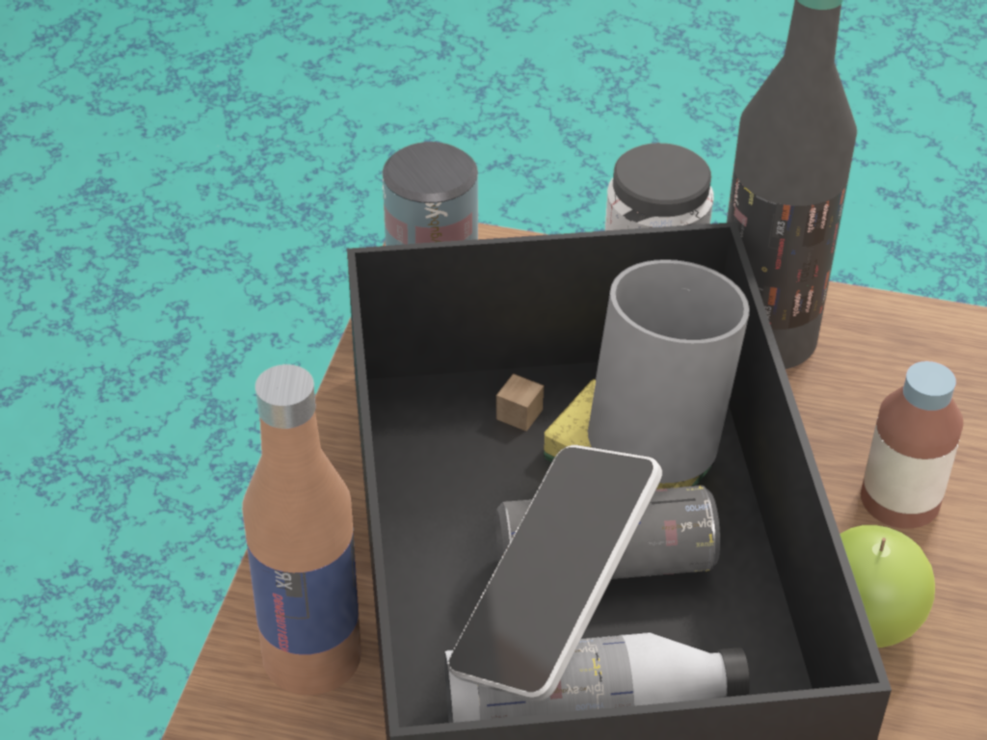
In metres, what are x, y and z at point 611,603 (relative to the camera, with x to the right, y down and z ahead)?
(0.073, 0.145, 1.111)

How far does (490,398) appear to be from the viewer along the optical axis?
123.8 centimetres

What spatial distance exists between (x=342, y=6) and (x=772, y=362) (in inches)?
85.16

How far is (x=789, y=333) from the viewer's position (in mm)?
1241

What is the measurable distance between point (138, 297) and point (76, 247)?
0.503 feet

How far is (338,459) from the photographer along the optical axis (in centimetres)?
120.0

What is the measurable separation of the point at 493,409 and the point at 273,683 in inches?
10.33

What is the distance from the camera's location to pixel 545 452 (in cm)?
119.5

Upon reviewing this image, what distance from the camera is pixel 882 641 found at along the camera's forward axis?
3.486 ft

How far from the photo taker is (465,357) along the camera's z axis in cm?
124.7

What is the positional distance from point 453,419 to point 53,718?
1.038 m

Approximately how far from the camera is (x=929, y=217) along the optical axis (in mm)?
2729

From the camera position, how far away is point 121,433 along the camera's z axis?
2.390 meters

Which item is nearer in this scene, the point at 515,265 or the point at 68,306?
the point at 515,265

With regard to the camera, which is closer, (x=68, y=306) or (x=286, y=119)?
(x=68, y=306)

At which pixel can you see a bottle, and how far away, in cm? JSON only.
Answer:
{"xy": [913, 448], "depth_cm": 111.0}

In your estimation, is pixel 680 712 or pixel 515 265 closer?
pixel 680 712

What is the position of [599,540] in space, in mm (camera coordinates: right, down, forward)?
(59, 95, 998)
